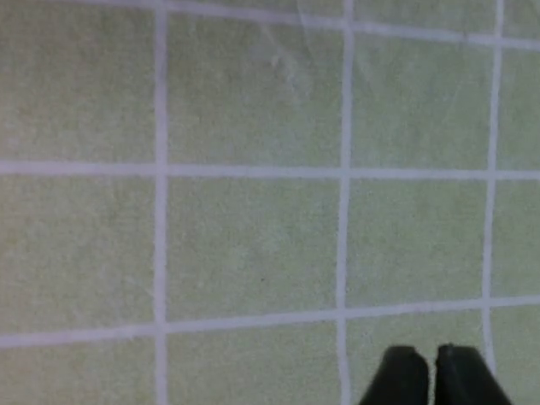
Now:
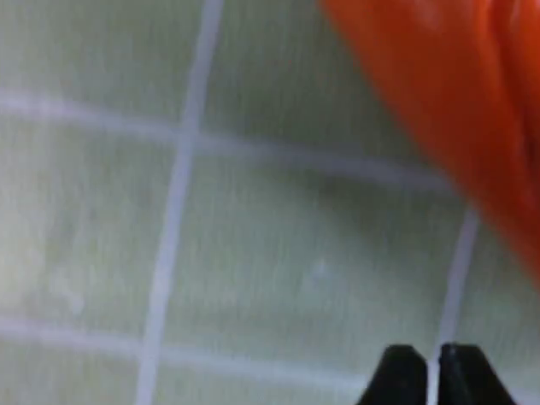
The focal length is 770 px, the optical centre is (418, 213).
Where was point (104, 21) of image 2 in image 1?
out of view
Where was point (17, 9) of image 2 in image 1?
out of view
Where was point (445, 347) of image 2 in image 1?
on the gripper
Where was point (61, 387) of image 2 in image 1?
out of view
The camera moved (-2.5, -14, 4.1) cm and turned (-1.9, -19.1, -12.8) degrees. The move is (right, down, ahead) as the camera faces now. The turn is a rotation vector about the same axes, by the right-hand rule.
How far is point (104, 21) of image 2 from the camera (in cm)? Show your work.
Match in image 1: out of view, so can't triangulate
Estimated depth ≈ 11.9 cm
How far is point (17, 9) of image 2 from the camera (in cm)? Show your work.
Match in image 1: out of view, so can't triangulate
Estimated depth ≈ 11.7 cm
